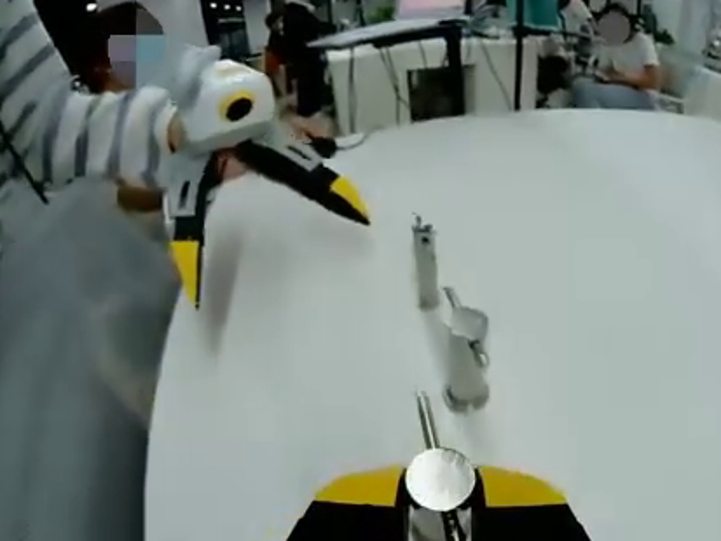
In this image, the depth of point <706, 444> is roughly 12.3 centimeters.
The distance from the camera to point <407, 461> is 17.3 centimeters.
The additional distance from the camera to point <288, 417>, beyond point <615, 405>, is 4.5 centimeters.
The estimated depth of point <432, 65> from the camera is 178.6 centimeters.
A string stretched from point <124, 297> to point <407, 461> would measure 28.2 centimeters.
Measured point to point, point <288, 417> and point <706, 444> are 25.4 centimeters apart.
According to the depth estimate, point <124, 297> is 29.3 centimeters from the camera.
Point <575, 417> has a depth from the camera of 16.7 centimeters.
